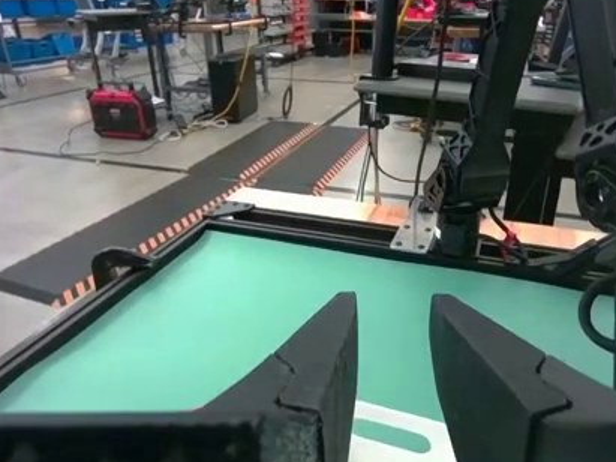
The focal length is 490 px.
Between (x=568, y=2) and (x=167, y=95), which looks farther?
(x=167, y=95)

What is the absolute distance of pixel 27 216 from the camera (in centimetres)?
270.4

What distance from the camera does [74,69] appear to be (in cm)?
512.7

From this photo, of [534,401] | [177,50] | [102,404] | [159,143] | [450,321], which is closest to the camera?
[534,401]

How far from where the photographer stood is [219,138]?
376.6 cm

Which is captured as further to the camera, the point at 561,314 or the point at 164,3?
the point at 164,3

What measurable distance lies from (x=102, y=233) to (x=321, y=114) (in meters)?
2.286

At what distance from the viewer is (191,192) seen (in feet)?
9.416

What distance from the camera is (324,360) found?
0.072 m

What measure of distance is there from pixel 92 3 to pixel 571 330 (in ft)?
14.024

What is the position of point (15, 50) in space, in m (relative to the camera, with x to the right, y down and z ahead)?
(-2.687, -1.670, 4.693)

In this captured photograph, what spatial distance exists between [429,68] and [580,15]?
71.7 centimetres

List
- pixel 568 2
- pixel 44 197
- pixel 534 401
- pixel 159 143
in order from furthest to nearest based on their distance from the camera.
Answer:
1. pixel 159 143
2. pixel 44 197
3. pixel 568 2
4. pixel 534 401

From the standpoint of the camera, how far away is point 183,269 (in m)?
0.652

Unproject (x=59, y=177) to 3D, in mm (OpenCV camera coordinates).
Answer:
(-1564, -337, 3203)

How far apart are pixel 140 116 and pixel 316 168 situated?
1.505 metres

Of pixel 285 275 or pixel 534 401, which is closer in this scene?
pixel 534 401

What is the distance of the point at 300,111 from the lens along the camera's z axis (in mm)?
4264

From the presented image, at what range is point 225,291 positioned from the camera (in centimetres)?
60.0

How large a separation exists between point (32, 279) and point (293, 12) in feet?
12.834

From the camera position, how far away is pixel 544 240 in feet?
2.134

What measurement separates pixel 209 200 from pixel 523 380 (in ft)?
9.085

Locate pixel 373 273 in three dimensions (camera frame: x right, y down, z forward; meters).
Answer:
(0.085, 0.054, 0.615)
